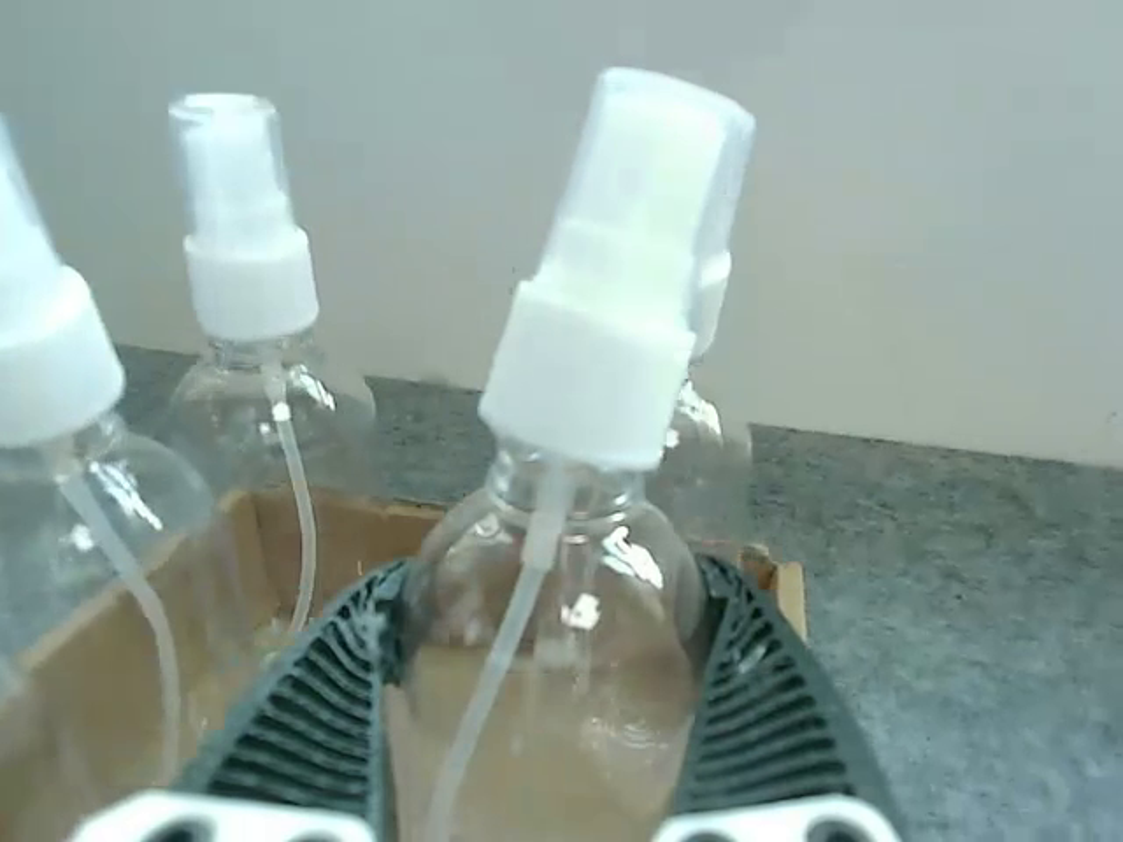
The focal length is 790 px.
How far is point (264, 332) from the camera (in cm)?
14.9
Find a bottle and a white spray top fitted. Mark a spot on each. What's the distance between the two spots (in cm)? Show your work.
Bottle: at (274, 421), depth: about 15.8 cm
White spray top fitted: at (248, 249), depth: about 14.1 cm
Difference in the image plane: about 3.1 cm
Depth difference = 15.8 - 14.1 = 1.7 cm
Straight-line distance = sqrt(difference in the image plane^2 + depth difference^2) = sqrt(3.1^2 + 1.7^2) = 3.5 cm
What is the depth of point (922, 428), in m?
0.334
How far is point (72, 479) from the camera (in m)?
0.113
